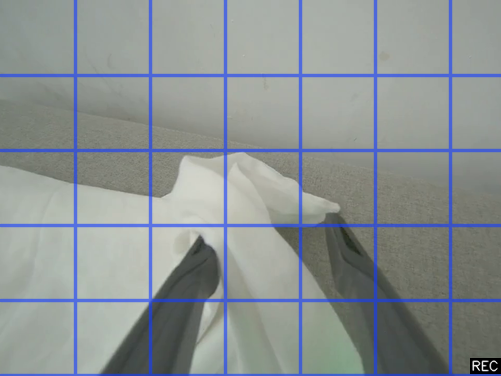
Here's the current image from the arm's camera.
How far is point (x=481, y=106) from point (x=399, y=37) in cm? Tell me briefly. About 11.8 cm, straight-line.
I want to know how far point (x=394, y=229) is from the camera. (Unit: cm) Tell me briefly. Maybe 19.1 cm.
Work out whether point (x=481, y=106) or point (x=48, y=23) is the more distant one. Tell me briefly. Point (x=48, y=23).
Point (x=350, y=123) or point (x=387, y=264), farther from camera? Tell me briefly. Point (x=350, y=123) is more distant.
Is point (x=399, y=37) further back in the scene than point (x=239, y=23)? No
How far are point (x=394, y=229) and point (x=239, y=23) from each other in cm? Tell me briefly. 24.0 cm or so.
